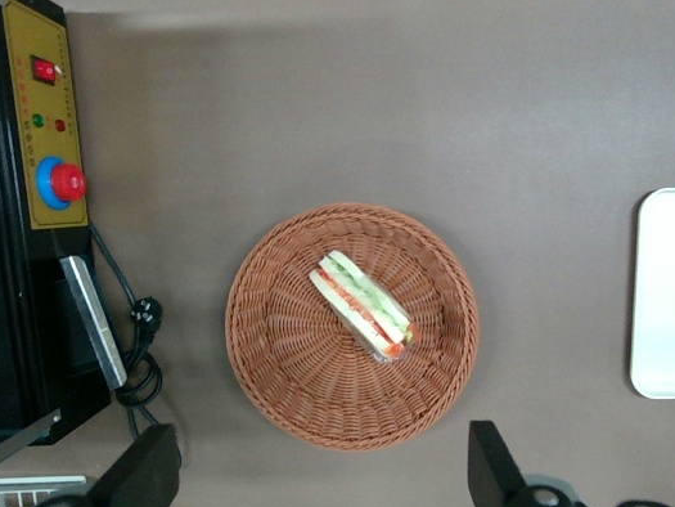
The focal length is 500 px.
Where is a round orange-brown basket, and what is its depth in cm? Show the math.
Location: (280, 371)
Opposite edges: (225, 326), (478, 326)
Apparent span = 478 - 225 = 253 px
Real span ≈ 29.3 cm
Distance = focal length * real span / apparent span = 500 * 29.3 / 253 = 57.9 cm
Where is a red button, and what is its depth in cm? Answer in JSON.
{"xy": [68, 182], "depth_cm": 55.6}
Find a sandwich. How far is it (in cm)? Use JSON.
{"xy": [363, 304], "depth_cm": 53.4}
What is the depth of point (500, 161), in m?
0.607
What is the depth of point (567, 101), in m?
0.598
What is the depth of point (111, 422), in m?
0.654
